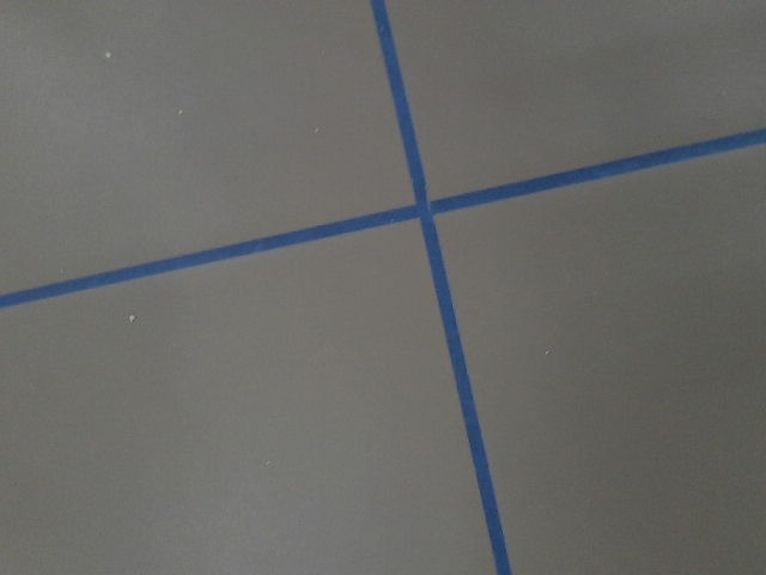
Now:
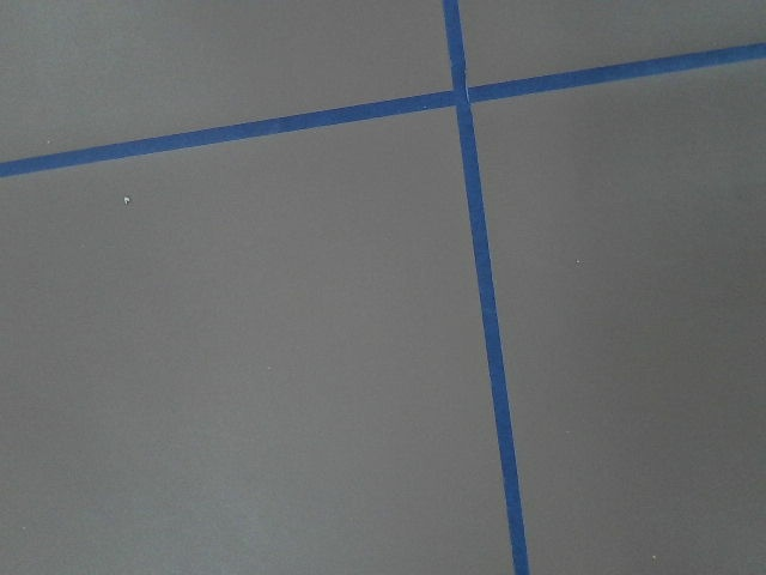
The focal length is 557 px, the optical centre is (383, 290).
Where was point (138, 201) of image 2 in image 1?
[141, 318]
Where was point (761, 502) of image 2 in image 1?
out of view
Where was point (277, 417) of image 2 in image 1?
[275, 511]
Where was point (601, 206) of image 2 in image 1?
[562, 302]
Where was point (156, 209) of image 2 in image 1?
[157, 325]
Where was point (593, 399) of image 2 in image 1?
[569, 483]
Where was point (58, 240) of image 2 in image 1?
[72, 357]
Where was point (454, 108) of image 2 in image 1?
[418, 220]
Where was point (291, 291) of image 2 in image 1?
[281, 394]
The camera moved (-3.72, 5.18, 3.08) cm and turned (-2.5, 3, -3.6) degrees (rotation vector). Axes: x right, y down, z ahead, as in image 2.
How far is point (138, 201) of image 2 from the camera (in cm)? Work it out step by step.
Match in image 1: (141, 318)
Lens distortion: small
With the camera's turn undone = (141, 318) rotated by (2.5, -3, 3.6) degrees = (105, 278)
Disparity in y = 278 - 201 = 77 px
Pixels from centre = 278 - 290 = -12 px
Depth = (focal length · move down - pixels from centre · move ahead) / disparity = (557 · 5.18 - (-12) · 3.08) / 77 = (2885.26 - (-36.96)) / 77 = 2922.22 / 77 = 38.0 cm
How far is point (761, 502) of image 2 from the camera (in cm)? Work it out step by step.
Match in image 1: out of view, so can't triangulate
Estimated depth ≈ 36.3 cm
